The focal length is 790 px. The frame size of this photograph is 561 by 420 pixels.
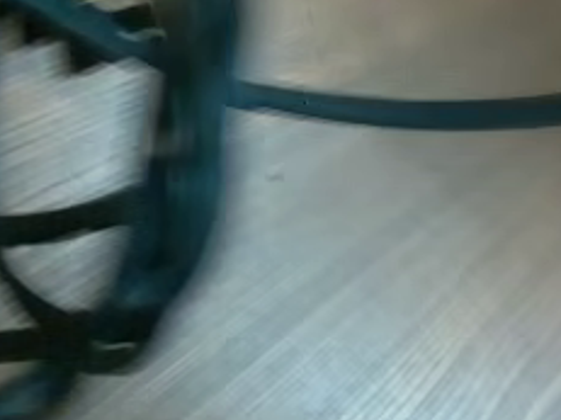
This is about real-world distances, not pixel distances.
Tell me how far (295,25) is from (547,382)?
0.271 m

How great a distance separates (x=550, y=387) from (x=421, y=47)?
21.8cm

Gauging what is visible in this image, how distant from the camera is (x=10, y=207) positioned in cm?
23.7

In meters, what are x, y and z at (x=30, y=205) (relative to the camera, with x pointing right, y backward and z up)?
(-0.078, -0.242, 0.001)

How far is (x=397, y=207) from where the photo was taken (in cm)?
38.8

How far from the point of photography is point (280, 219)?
325 mm

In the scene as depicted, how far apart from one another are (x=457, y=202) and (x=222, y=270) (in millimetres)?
178

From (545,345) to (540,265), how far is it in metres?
0.048

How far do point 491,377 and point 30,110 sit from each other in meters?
0.293

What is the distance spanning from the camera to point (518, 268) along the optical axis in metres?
0.470

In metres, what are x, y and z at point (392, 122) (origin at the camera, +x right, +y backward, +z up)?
(0.054, -0.394, 0.043)

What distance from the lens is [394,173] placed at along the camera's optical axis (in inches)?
15.37

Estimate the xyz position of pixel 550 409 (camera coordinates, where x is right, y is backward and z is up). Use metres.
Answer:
(0.159, -0.475, -0.119)

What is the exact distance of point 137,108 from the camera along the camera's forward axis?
27.8cm

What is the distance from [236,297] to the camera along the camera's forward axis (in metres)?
0.302

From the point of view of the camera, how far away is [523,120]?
50.0cm

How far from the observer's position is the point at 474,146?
45.0 cm
